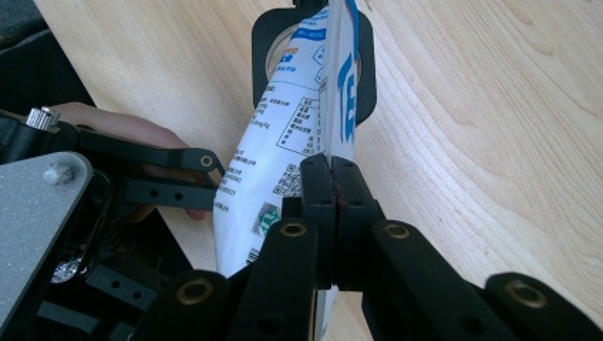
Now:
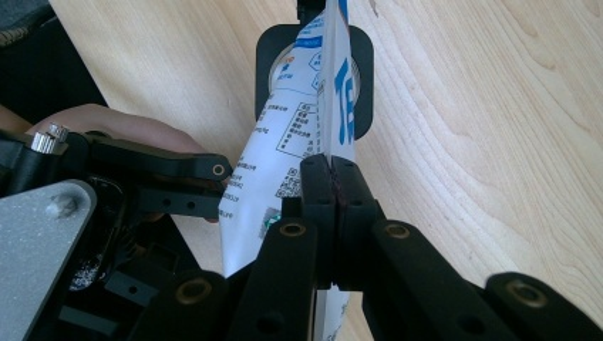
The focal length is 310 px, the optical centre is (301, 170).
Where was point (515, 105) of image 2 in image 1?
[517, 92]
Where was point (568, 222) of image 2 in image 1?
[584, 209]
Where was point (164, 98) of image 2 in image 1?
[157, 100]
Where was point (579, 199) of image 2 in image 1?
[593, 185]
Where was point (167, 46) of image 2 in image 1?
[159, 48]
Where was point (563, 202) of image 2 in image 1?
[577, 189]
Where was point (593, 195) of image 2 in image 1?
out of view
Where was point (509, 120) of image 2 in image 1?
[513, 107]
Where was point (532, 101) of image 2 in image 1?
[534, 87]
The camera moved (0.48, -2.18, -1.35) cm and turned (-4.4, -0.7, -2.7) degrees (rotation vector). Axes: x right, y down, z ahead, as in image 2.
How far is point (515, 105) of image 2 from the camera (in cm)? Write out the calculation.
In image 1: (517, 92)
Lens distortion: small
Corrected for the turn = (517, 92) rotated by (4.4, 0.7, 2.7) degrees = (532, 76)
Disparity in y = 76 − 105 = -29 px
Pixels from centre = 76 − 170 = -94 px
Depth = (focal length × move down − pixels from centre × move ahead) / disparity = (310 × (-2.18) − (-94) × (-1.35)) / (-29) = (-675.8 − 126.9) / (-29) = -802.7 / (-29) = 27.7 cm
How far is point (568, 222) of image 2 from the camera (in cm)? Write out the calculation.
In image 1: (584, 209)
Lens distortion: small
Corrected for the turn = (584, 209) rotated by (4.4, 0.7, 2.7) degrees = (587, 199)
Disparity in y = 199 − 222 = -23 px
Pixels from centre = 199 − 170 = 29 px
Depth = (focal length × move down − pixels from centre × move ahead) / disparity = (310 × (-2.18) − 29 × (-1.35)) / (-23) = (-675.8 − (-39.15)) / (-23) = -636.65 / (-23) = 27.7 cm
